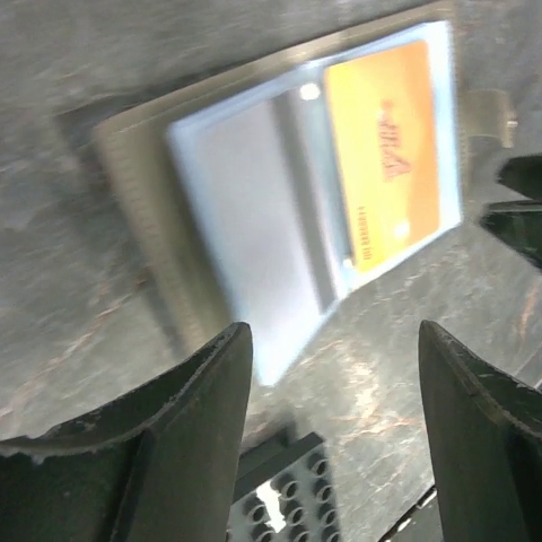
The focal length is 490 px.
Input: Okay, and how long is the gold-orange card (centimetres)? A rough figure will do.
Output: In the real world, the longest dimension of the gold-orange card is about 8 centimetres.
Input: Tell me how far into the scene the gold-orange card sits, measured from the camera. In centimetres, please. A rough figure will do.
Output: From the viewpoint of this photo, the gold-orange card is 19 centimetres away.
